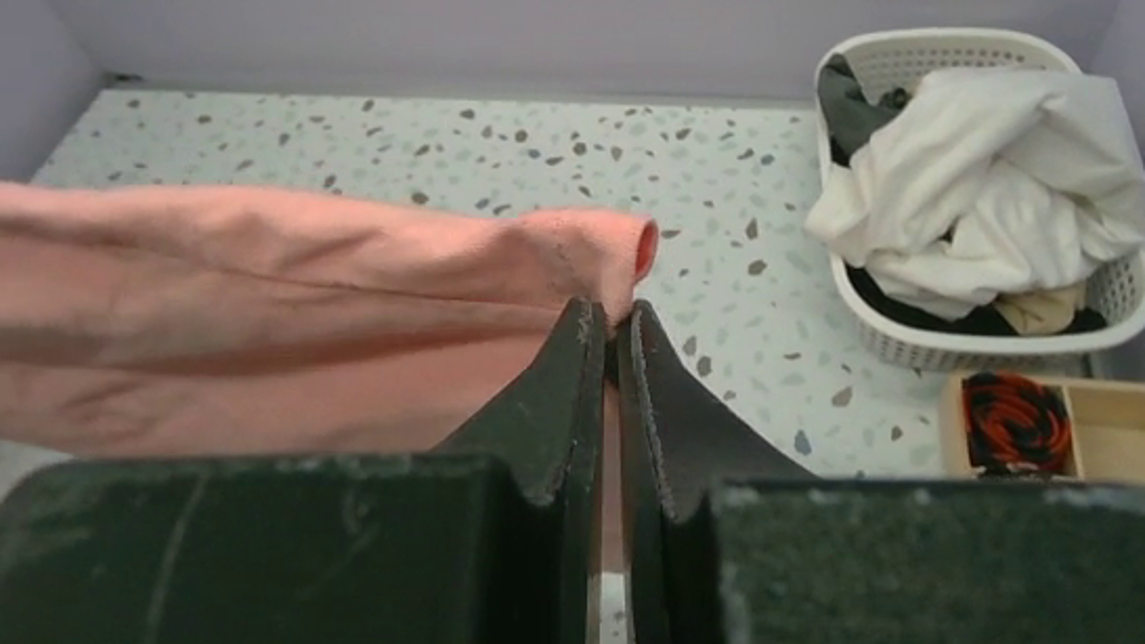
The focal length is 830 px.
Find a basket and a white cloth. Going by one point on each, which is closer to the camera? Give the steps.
Basket: pixel (888, 59), depth ≈ 80.9 cm
White cloth: pixel (1013, 160), depth ≈ 62.4 cm
Comparison: 62.4 < 80.9
Closer: white cloth
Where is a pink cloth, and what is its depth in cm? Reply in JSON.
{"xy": [137, 322], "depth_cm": 17.4}
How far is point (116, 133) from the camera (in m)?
0.995
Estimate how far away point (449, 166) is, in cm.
89.2
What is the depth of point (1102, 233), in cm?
62.9
